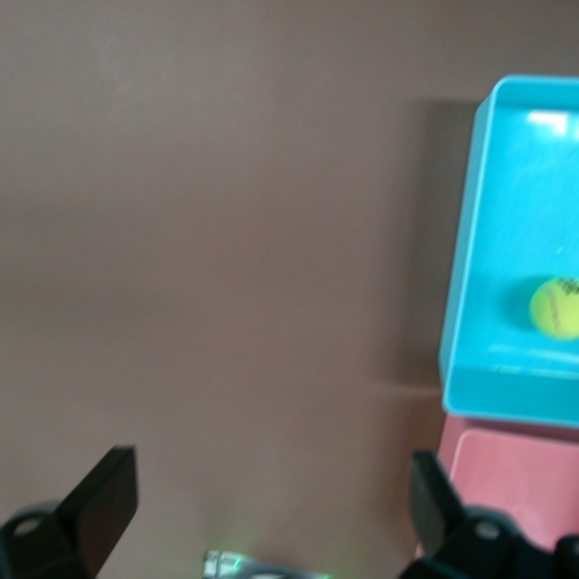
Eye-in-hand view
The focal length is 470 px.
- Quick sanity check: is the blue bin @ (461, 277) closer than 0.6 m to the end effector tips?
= yes
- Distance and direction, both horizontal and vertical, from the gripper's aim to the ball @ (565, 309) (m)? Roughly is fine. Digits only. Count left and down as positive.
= (-0.28, -0.01)
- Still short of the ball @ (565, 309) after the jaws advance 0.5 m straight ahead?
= no
